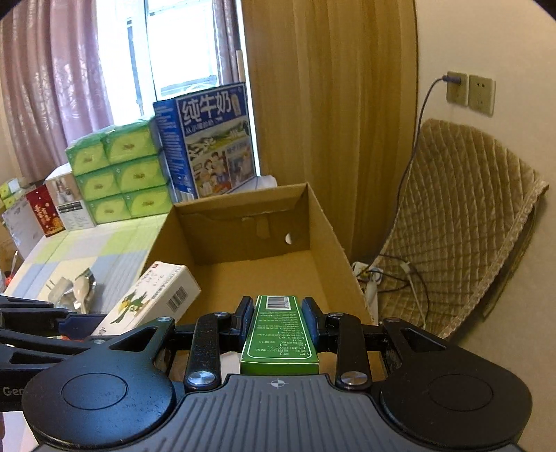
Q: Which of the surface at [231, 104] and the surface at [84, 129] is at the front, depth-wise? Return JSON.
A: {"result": "surface at [231, 104]"}
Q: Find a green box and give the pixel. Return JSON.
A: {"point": [280, 339]}
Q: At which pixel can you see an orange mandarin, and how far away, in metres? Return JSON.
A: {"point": null, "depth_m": null}
